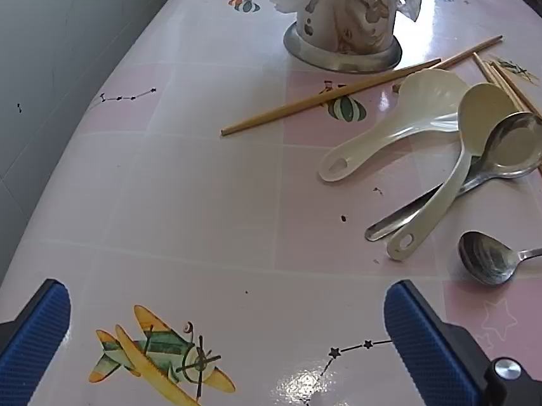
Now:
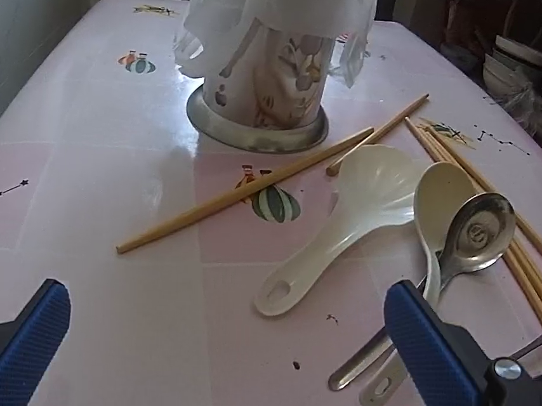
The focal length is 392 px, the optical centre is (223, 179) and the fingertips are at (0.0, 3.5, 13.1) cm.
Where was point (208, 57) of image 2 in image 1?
out of view
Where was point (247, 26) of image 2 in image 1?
out of view
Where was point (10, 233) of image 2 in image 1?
[142, 122]
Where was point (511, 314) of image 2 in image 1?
[539, 220]
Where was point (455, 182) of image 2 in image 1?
[498, 101]
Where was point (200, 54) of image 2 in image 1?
out of view
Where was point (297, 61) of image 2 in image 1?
[368, 0]
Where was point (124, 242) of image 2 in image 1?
[227, 127]
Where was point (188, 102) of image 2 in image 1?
[285, 34]
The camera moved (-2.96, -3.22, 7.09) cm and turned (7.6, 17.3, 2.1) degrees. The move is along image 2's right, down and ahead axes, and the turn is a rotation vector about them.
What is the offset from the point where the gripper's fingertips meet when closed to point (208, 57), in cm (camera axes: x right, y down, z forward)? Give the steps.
In image 1: out of view, so can't triangulate
Depth ≈ 23.4 cm
Right of the camera ≈ -0.9 cm
Down from the camera ≈ -7.6 cm
Offset = (right, down, depth) − fingertips = (-0.9, -7.6, 23.4) − (0.0, 3.5, 13.1) = (-0.9, -11.1, 10.3) cm
Is that point where the fingertips would close? no
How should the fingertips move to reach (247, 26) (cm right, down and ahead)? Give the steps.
In image 1: out of view, so can't triangulate
Depth ≈ 21.0 cm
Right of the camera ≈ 1.4 cm
Down from the camera ≈ -8.7 cm
Offset = (right, down, depth) − fingertips = (1.4, -8.7, 21.0) − (0.0, 3.5, 13.1) = (1.4, -12.2, 7.9) cm
Is that point where the fingertips would close? no
